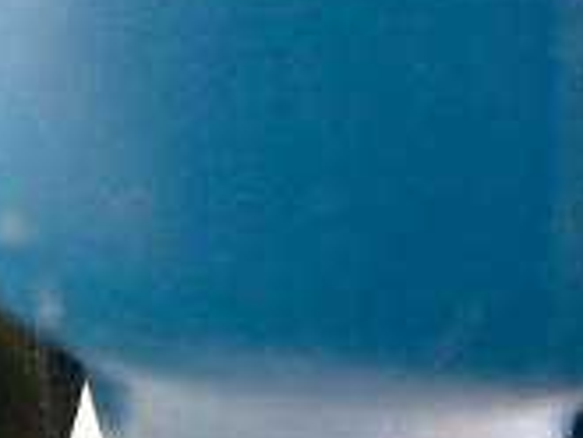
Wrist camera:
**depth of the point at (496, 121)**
4.3 cm

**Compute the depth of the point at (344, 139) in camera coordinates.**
4.3 cm

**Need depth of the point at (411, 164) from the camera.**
4.4 cm

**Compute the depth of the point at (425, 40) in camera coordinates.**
4.1 cm

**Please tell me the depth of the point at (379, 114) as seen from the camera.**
4.3 cm

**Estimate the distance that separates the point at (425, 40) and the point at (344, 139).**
0.7 cm

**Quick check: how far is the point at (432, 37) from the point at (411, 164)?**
0.7 cm

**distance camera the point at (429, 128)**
4.3 cm

